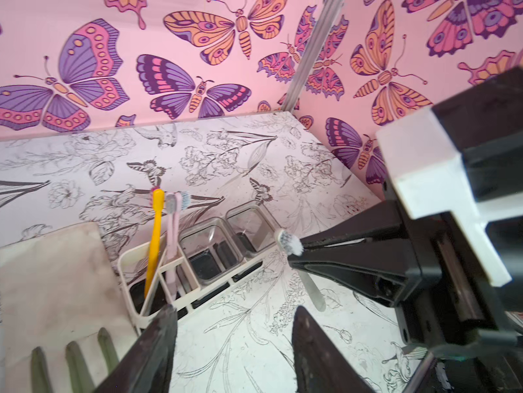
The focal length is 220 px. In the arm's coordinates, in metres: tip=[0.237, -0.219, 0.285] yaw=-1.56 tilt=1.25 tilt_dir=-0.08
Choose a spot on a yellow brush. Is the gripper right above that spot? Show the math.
Yellow brush: pixel (159, 199)
Where the gripper would land: (182, 387)
Offset right in the picture ≈ -0.061 m
Offset up in the picture ≈ 0.133 m
Picture right, in the arm's axes = (cos(yaw), sin(yaw)) = (cos(-1.56), sin(-1.56)) = (0.011, -1.000)
Picture up, in the arm's axes = (-sin(yaw), cos(yaw)) = (1.000, 0.011)
Move = offset right · picture right + offset up · picture up = -0.061 · (0.011, -1.000) + 0.133 · (1.000, 0.011) = (0.132, 0.062) m
New position = tip + move = (0.237, -0.219) + (0.132, 0.062) = (0.369, -0.157) m
Length of the move = √(0.132² + 0.062²) = 0.146 m
Lined up (within 0.02 m)? 0.146 ≥ 0.02, so no
